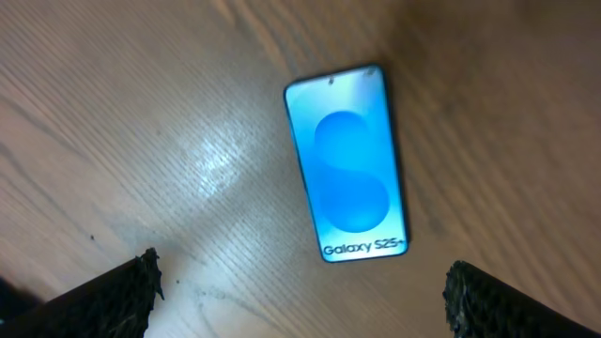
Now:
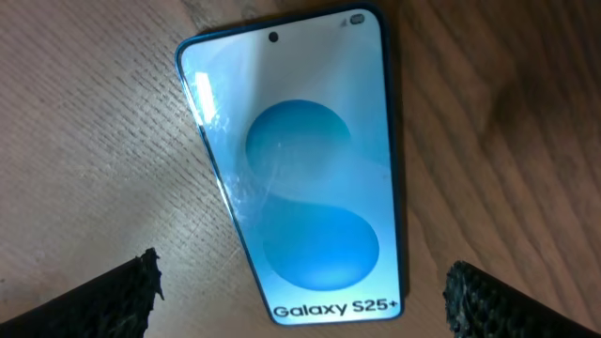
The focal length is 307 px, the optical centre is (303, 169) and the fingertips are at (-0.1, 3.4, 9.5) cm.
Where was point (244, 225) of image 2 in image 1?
[310, 184]
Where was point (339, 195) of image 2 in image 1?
[363, 165]
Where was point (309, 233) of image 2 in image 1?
[347, 190]
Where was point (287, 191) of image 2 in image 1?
[334, 162]
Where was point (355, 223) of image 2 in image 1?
[373, 184]
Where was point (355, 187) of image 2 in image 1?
[372, 160]
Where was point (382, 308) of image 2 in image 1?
[394, 245]
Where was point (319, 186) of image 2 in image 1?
[352, 159]
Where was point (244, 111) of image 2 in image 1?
[314, 118]
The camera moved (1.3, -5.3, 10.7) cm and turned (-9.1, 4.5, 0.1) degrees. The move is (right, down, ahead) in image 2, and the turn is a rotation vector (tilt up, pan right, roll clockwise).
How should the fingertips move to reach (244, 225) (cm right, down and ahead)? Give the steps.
Match in image 1: (310, 184)
Lens distortion: small
With the camera's turn undone = (310, 184) rotated by (9.1, -4.5, -0.1) degrees = (286, 135)
Parallax in y = 135 - 225 = -90 px
Pixels from centre = 135 - 169 = -34 px
Depth = (focal length * move down - pixels from centre * move ahead) / parallax = (307 * (-5.3) - (-34) * 10.7) / (-90) = (-1627.1 - (-363.8)) / (-90) = -1263.3 / (-90) = 14.0 cm
Right of the camera = (x - centre x) * depth / focal length = (244 - 303) * 14.0 / 307 = -2.7 cm
Down from the camera = (y - centre y) * depth / focal length = (225 - 169) * 14.0 / 307 = 2.6 cm
Offset = (right, down, depth) - fingertips = (-2.7, 2.6, 14.0) - (-0.1, 3.4, 9.5) = (-2.6, -0.8, 4.5) cm
Would the fingertips close on that exact spot? no
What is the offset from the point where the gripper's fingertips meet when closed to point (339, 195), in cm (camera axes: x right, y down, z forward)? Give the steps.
Match in image 1: (363, 165)
Lens distortion: small
With the camera's turn undone = (363, 165) rotated by (9.1, -4.5, -0.1) degrees = (339, 116)
Parallax in y = 116 - 195 = -79 px
Pixels from centre = 116 - 169 = -53 px
Depth = (focal length * move down - pixels from centre * move ahead) / parallax = (307 * (-5.3) - (-53) * 10.7) / (-79) = (-1627.1 - (-567.1)) / (-79) = -1060 / (-79) = 13.4 cm
Right of the camera = (x - centre x) * depth / focal length = (339 - 303) * 13.4 / 307 = 1.6 cm
Down from the camera = (y - centre y) * depth / focal length = (195 - 169) * 13.4 / 307 = 1.1 cm
Offset = (right, down, depth) - fingertips = (1.6, 1.1, 13.4) - (-0.1, 3.4, 9.5) = (1.7, -2.3, 3.9) cm
Would the fingertips close on that exact spot? no
